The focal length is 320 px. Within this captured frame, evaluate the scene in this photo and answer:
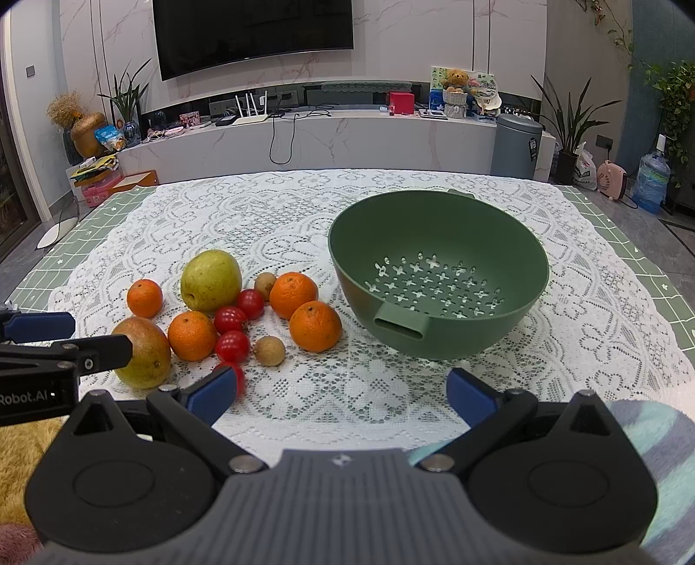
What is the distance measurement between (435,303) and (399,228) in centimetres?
9.2

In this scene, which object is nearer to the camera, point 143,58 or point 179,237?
point 179,237

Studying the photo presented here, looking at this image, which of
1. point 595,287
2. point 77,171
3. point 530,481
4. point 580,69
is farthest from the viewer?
point 77,171

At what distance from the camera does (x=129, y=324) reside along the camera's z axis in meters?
0.232

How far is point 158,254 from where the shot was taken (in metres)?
0.422

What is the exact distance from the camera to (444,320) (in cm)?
19.3

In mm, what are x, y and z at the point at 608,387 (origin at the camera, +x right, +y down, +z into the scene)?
(250, 89, 221)

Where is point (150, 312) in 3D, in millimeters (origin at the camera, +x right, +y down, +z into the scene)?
(-211, 21, 312)

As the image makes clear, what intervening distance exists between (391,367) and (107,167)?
2293mm

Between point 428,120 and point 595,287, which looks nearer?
point 595,287

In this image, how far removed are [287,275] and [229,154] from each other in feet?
5.625

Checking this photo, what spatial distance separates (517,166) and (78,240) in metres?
1.763

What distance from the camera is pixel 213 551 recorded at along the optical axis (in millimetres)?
33

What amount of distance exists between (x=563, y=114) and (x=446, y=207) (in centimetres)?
196.8

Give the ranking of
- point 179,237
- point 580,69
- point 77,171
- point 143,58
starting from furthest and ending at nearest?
point 77,171
point 143,58
point 580,69
point 179,237

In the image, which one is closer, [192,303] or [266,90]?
[192,303]

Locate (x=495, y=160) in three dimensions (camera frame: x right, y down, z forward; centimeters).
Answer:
(80.5, -70.0, 148.9)

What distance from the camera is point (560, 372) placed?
9.52 inches

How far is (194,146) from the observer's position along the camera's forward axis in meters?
1.669

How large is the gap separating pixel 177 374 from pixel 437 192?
0.320 m

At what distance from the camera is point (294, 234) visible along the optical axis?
43.5cm

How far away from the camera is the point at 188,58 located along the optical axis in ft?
4.687

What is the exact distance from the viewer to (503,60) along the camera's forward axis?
4.567 ft
